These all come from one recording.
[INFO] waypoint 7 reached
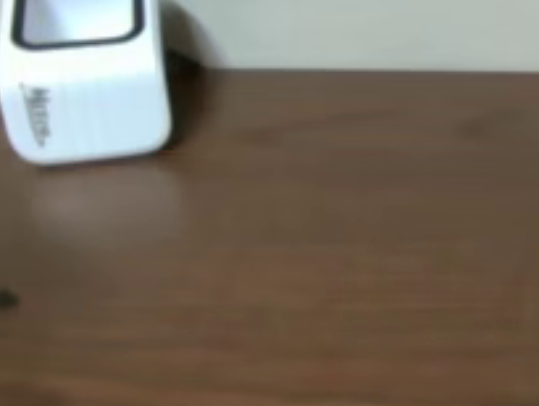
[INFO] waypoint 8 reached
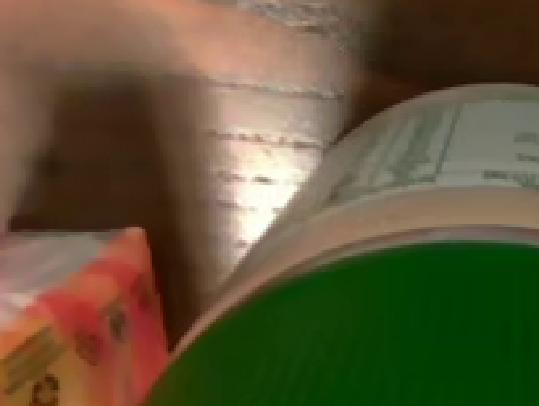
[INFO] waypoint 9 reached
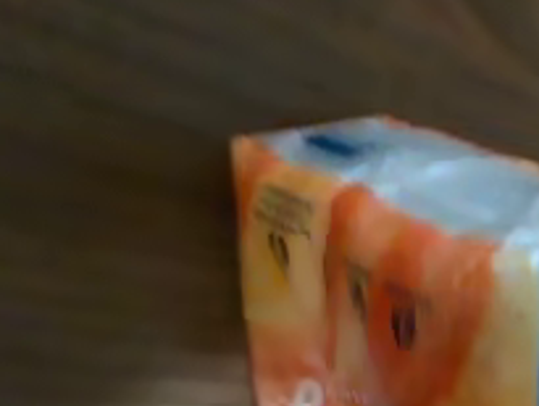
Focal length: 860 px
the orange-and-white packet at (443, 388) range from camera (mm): 80
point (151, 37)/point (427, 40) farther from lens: point (427, 40)
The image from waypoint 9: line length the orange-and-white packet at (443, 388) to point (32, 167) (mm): 50
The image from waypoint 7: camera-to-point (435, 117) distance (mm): 538
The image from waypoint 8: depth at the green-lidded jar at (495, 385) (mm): 50
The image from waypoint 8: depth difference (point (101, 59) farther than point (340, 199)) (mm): 48
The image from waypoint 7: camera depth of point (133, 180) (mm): 509
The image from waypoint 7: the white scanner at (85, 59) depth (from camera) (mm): 507
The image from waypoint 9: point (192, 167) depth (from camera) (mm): 109
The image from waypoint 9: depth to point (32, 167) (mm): 99
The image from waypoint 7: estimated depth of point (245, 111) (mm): 572
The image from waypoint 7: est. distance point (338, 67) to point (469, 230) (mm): 232
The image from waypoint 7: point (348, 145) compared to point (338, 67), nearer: point (348, 145)
